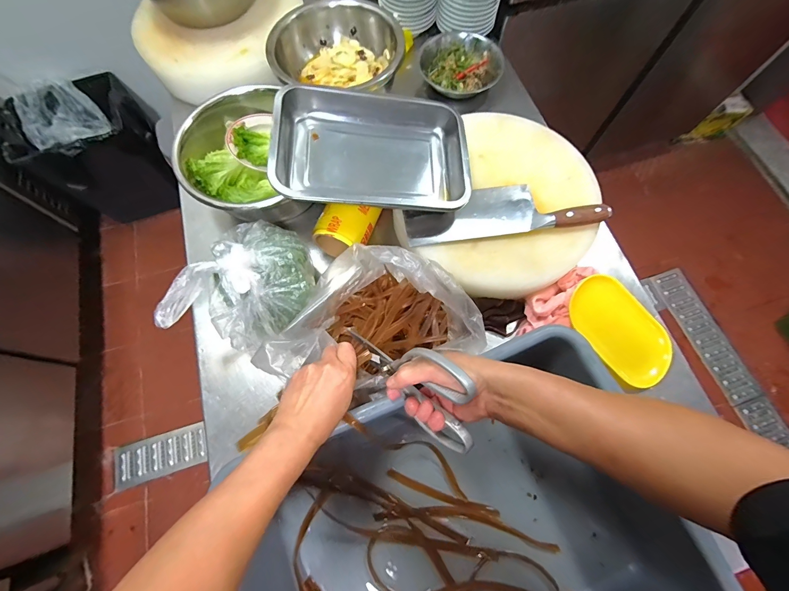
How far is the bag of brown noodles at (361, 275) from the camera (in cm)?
48.1
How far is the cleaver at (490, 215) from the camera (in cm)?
58.6
